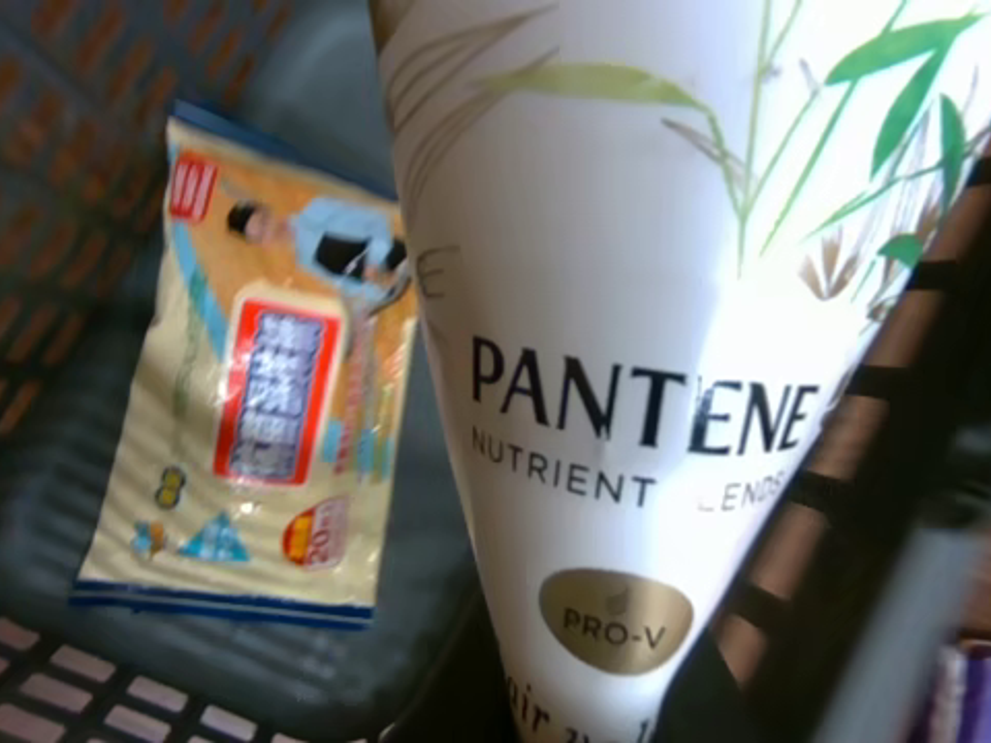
- To be centred horizontally in the shot, must the packet at x=240, y=527 move to the right or to the left?
- right
- Which direction on screen, down or up, brings the packet at x=240, y=527 to the tube at x=603, y=312?
- up
- Relative position in the image: is the packet at x=240, y=527 right or left of the tube at x=603, y=312?
- left
- What is the depth of the packet at x=240, y=527 relative to the tube at x=603, y=312, as seen from the camera: farther or closer?
- farther
